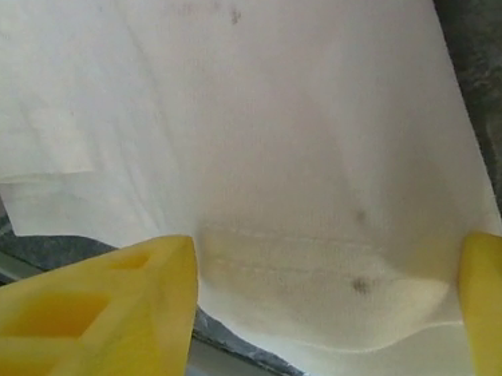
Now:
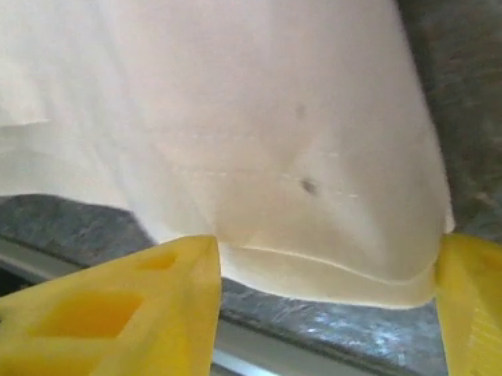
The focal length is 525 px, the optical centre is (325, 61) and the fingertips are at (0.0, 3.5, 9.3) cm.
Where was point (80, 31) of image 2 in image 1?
[142, 98]
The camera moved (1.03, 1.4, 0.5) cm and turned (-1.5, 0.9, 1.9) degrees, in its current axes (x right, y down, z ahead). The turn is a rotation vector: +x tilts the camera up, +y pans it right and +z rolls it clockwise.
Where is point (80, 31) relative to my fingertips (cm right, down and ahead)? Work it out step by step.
Same point in image 1: (142, 98)
Lens distortion: small
Corrected for the turn = (142, 98) rotated by (1.5, -0.9, -1.9) degrees = (134, 91)
Shift in y = 91 - 31 = 60 px
Pixels from centre = 91 - 61 = 30 px
Depth = (focal length * move down - pixels from centre * move ahead) / shift = (525 * 1.4 - 30 * 0.5) / 60 = (735 - 15) / 60 = 720 / 60 = 12.0 cm
Right of the camera = (x - centre x) * depth / focal length = (80 - 325) * 12.0 / 525 = -5.6 cm
Down from the camera = (y - centre y) * depth / focal length = (31 - 61) * 12.0 / 525 = -0.7 cm
From the fingertips = (right, down, depth) - fingertips = (-5.6, -0.7, 12.0) - (0.0, 3.5, 9.3) = (-5.6, -4.2, 2.7) cm
Between the fingers? no
